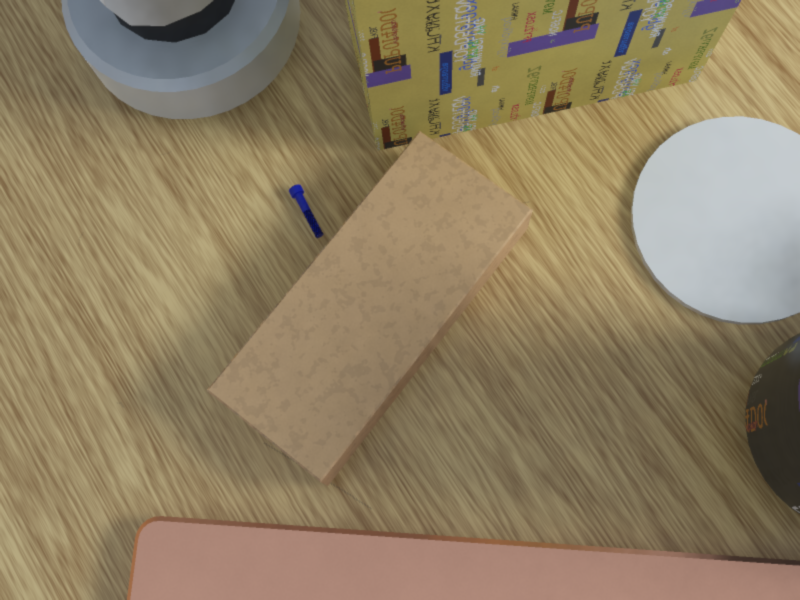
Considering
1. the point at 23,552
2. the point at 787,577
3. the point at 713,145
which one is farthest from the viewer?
the point at 713,145

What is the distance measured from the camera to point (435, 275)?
0.39 metres

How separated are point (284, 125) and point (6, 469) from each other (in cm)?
19.4

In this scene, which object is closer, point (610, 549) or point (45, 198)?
point (610, 549)

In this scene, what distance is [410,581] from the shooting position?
370mm

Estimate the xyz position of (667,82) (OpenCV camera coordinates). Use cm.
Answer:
(12.1, -9.8, 42.5)

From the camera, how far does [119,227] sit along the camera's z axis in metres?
0.42

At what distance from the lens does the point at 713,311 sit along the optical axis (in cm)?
40.0

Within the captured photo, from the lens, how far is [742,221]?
40.9cm

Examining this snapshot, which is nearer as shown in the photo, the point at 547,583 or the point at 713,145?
the point at 547,583

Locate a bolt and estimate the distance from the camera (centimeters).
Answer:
(305, 208), 41.8 centimeters

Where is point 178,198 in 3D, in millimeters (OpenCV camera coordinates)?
(-101, -46, 427)

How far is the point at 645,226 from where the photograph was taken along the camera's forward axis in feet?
1.35

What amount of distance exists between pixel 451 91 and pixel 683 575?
214mm

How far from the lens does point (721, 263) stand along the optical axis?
0.41 m

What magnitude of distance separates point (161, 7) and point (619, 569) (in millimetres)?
278

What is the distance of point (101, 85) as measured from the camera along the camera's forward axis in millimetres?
443

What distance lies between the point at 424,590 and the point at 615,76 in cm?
23.0
